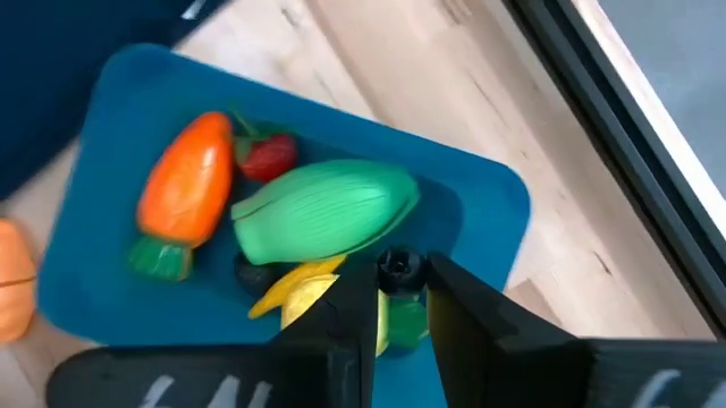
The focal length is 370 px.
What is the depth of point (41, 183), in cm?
22.4
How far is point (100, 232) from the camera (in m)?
0.175
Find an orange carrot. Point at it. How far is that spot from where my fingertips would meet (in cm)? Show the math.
Where the fingertips would meet: at (405, 267), depth ≈ 10.9 cm
Orange carrot: at (186, 186), depth ≈ 18.3 cm
Ahead = object depth - fingertip depth = 18.3 - 10.9 = 7.4 cm
Right of the fingertips ≈ -10.2 cm
Down from the fingertips ≈ -2.7 cm
Total distance = √(ahead² + right² + down²) = √(7.4² + (-10.2)² + (-2.7)²) = 12.9 cm
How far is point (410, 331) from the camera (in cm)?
18.9
